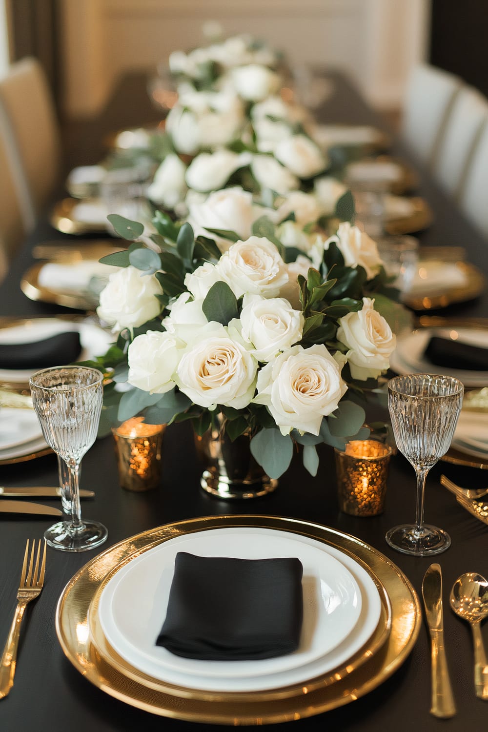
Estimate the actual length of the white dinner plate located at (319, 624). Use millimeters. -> close to 259mm
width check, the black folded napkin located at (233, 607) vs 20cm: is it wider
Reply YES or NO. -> NO
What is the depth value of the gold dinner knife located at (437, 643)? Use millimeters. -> 1189mm or so.
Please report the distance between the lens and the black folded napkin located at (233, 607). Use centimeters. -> Approximately 118.0cm.
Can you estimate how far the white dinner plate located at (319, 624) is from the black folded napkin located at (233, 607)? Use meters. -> About 0.082m, straight-line.
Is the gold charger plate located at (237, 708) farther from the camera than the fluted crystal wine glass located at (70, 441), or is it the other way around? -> Probably the fluted crystal wine glass.
